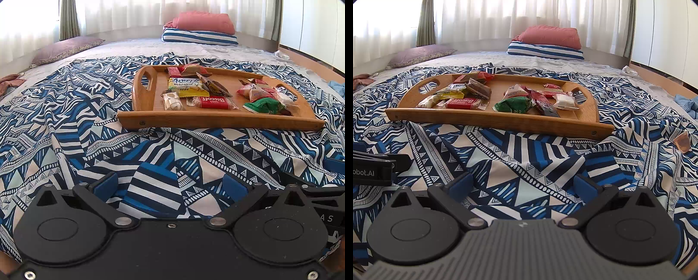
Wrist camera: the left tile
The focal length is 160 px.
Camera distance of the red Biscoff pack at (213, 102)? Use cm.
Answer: 25.2 cm
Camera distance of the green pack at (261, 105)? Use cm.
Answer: 23.2 cm
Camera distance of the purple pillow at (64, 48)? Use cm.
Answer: 95.5 cm
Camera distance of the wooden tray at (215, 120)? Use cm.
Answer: 20.5 cm
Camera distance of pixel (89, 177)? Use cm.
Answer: 14.4 cm
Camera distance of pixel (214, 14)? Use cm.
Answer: 113.4 cm
